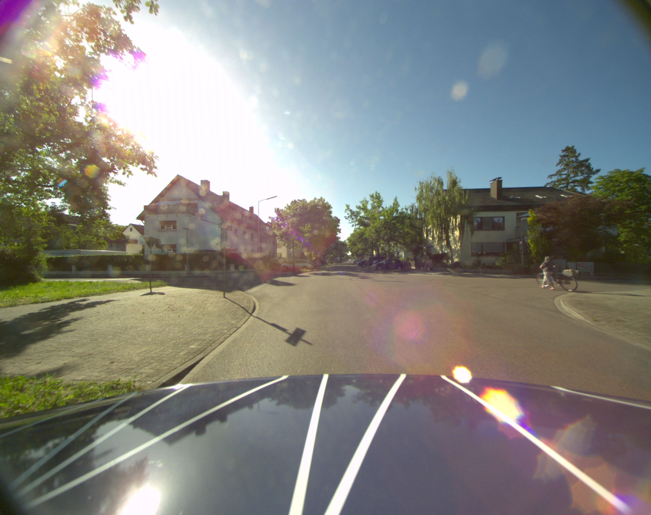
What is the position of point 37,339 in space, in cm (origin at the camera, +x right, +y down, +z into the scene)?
(-579, 159, 458)

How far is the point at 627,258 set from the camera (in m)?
17.9

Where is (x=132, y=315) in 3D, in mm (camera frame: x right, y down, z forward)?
(-5561, 1571, 6542)

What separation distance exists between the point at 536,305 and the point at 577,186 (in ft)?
164

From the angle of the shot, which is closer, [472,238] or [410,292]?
[410,292]

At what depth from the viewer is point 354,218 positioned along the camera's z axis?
33.8m

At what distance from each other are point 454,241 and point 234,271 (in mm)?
24705

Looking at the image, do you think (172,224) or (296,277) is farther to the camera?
(172,224)

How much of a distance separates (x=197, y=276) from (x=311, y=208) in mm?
20543

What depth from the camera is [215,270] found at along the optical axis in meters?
23.5

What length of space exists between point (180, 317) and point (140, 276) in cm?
2203

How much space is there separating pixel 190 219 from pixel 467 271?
1174 inches

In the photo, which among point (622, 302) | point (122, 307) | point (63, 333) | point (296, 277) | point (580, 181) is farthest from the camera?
point (580, 181)

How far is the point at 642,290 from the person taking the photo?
38.6 feet

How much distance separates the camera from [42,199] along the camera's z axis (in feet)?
32.1

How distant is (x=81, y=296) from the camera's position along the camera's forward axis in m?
9.38

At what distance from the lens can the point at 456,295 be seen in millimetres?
10305

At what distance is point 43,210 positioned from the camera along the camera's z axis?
9.84 m

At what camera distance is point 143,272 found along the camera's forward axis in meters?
23.6

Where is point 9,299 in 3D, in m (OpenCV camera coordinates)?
(-11.80, 1.46, 8.51)

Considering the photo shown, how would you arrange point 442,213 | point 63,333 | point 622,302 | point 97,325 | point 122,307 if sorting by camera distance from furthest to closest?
point 442,213
point 622,302
point 122,307
point 97,325
point 63,333

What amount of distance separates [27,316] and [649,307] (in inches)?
739

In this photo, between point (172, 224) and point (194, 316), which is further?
point (172, 224)
